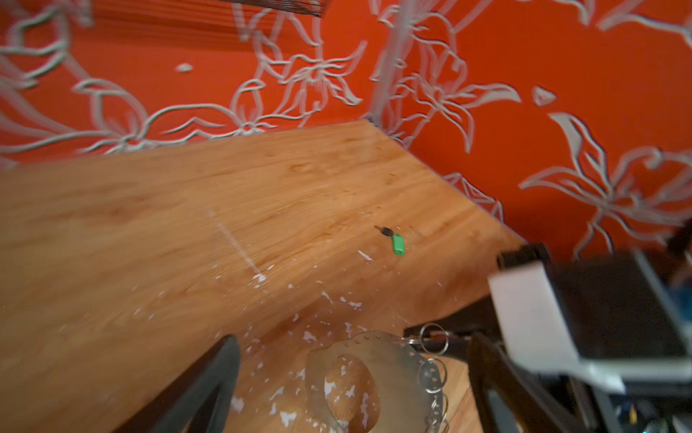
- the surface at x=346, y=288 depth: 378mm
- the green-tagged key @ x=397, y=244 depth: 465mm
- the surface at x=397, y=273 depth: 419mm
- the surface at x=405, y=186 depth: 616mm
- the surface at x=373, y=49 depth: 755mm
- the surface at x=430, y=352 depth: 167mm
